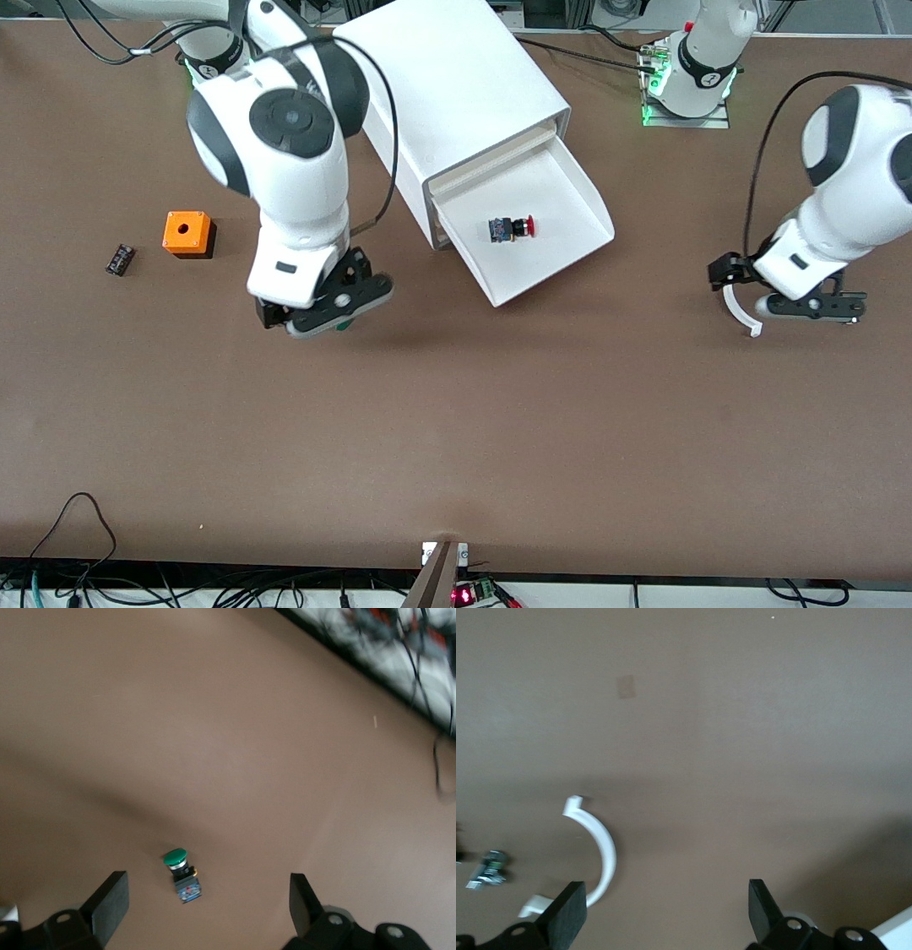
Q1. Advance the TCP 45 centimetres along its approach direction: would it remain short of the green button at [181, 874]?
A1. No.

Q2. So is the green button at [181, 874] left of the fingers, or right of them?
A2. Left.

